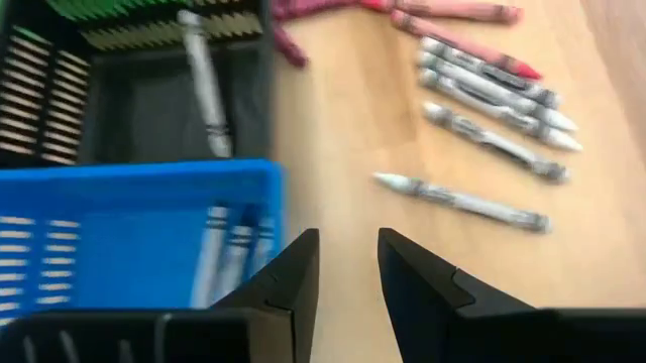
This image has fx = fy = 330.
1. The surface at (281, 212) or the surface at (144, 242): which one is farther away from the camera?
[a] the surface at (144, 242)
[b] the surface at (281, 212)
a
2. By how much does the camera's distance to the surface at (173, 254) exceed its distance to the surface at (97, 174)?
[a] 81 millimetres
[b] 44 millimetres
b
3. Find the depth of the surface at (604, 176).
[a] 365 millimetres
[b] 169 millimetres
b
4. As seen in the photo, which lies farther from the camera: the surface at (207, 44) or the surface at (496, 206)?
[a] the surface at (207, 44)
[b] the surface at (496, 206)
a
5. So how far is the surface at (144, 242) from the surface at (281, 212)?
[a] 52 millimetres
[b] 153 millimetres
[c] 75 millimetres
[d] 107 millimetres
d
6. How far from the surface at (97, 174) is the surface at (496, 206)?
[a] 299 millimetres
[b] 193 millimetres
b
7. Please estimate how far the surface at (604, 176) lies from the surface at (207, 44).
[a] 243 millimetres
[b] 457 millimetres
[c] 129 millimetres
a
